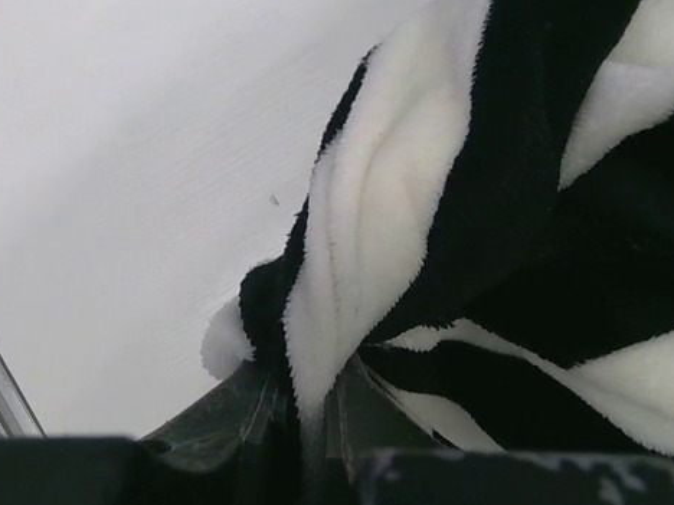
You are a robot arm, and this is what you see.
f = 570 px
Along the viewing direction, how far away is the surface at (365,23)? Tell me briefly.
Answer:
0.348m or so.
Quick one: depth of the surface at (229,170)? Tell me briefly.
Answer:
It's roughly 0.344m from the lens.
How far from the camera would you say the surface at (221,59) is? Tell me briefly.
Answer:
The surface at (221,59) sits about 0.349m away.
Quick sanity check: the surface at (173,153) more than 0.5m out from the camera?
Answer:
no
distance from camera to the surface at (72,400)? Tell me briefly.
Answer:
About 0.339m.
